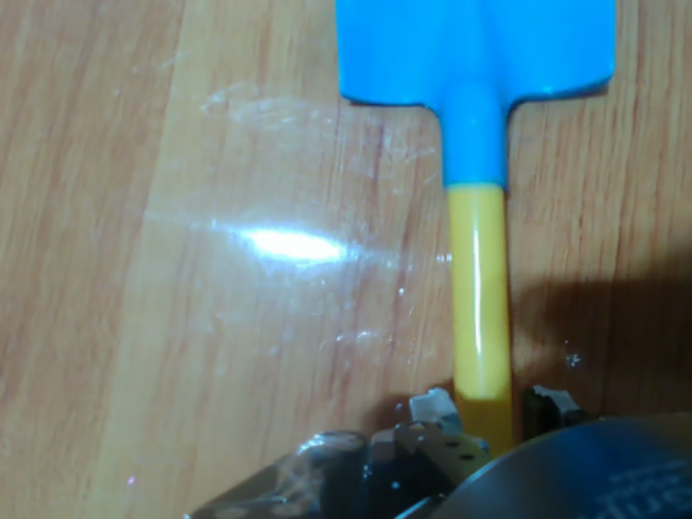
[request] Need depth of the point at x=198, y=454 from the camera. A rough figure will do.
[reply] 25 centimetres
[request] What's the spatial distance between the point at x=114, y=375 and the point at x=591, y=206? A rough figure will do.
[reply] 19 centimetres
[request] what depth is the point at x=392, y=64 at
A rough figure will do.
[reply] 24 centimetres
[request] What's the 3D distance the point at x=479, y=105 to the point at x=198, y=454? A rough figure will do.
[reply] 17 centimetres
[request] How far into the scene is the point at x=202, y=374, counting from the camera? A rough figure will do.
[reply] 25 centimetres
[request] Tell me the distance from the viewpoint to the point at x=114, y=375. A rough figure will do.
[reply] 26 centimetres
